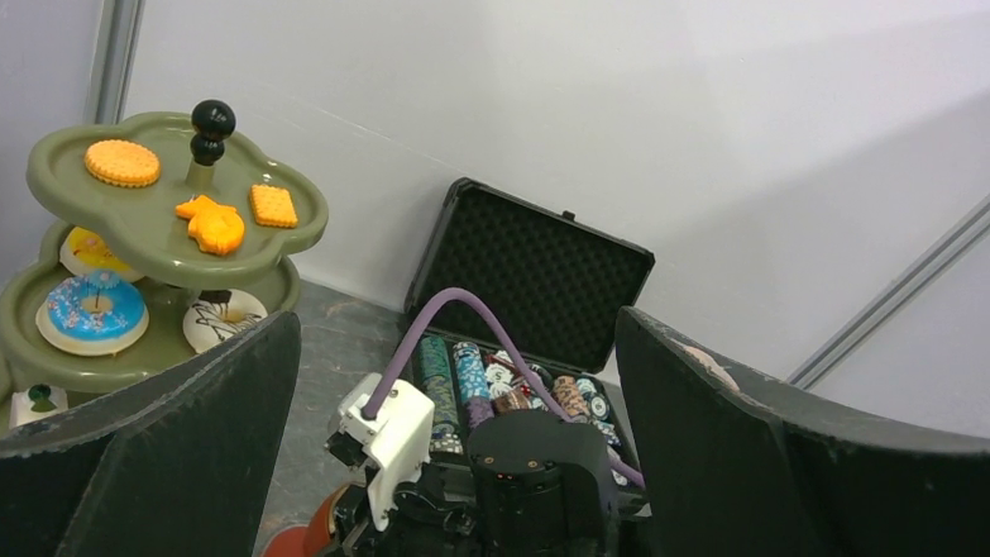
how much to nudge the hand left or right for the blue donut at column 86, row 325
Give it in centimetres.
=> Left 26.6 cm
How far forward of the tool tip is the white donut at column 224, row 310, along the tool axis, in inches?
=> 7.0 in
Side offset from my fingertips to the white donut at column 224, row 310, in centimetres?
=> Left 19.8 cm
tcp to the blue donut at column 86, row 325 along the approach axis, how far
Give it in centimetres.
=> 12.8 cm
